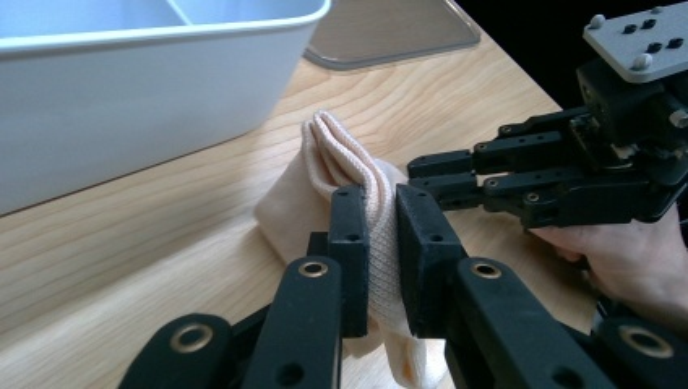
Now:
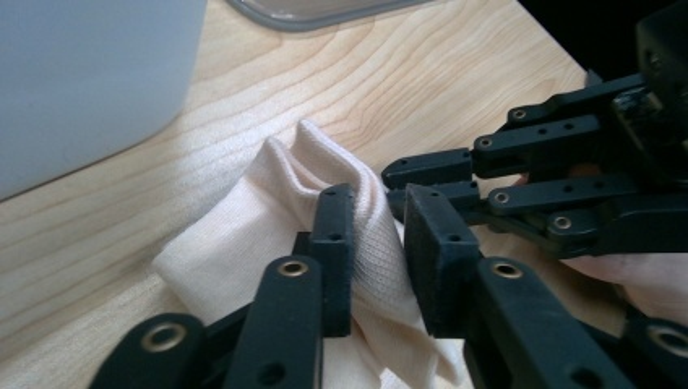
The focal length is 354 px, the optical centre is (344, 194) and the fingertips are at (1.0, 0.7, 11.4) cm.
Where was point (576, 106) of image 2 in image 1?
[546, 124]
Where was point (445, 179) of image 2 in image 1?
[453, 170]
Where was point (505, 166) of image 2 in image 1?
[496, 165]
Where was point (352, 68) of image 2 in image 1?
[381, 98]
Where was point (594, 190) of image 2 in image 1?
[555, 177]
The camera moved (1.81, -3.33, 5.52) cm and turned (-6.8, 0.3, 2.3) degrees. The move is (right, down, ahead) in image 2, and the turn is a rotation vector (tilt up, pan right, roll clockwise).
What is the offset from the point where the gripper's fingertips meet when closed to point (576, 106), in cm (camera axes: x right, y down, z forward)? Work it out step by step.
Same point in image 1: (546, 124)
Lens distortion: small
Corrected for the turn = (546, 124) rotated by (6.8, -0.3, -2.3) degrees = (546, 71)
Disparity in y = 71 - 106 = -35 px
Pixels from centre = 71 - 194 = -123 px
Depth = (focal length * move down - pixels from centre * move ahead) / disparity = (354 * (-3.33) - (-123) * 5.52) / (-35) = (-1178.82 - (-678.96)) / (-35) = -499.86 / (-35) = 14.3 cm
Right of the camera = (x - centre x) * depth / focal length = (576 - 344) * 14.3 / 354 = 9.4 cm
Down from the camera = (y - centre y) * depth / focal length = (106 - 194) * 14.3 / 354 = -3.6 cm
From the fingertips = (right, down, depth) - fingertips = (9.4, -3.6, 14.3) - (1.0, 0.7, 11.4) = (8.4, -4.3, 2.9) cm
Would the fingertips close on that exact spot? no
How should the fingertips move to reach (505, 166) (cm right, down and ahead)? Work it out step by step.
Same point in image 1: (496, 165)
Lens distortion: small
Corrected for the turn = (496, 165) rotated by (6.8, -0.3, -2.3) degrees = (494, 116)
Disparity in y = 116 - 166 = -50 px
Pixels from centre = 116 - 194 = -78 px
Depth = (focal length * move down - pixels from centre * move ahead) / disparity = (354 * (-3.33) - (-78) * 5.52) / (-50) = (-1178.82 - (-430.56)) / (-50) = -748.26 / (-50) = 15.0 cm
Right of the camera = (x - centre x) * depth / focal length = (505 - 344) * 15.0 / 354 = 6.8 cm
Down from the camera = (y - centre y) * depth / focal length = (166 - 194) * 15.0 / 354 = -1.2 cm
From the fingertips = (right, down, depth) - fingertips = (6.8, -1.2, 15.0) - (1.0, 0.7, 11.4) = (5.8, -1.9, 3.6) cm
Would the fingertips close on that exact spot? no
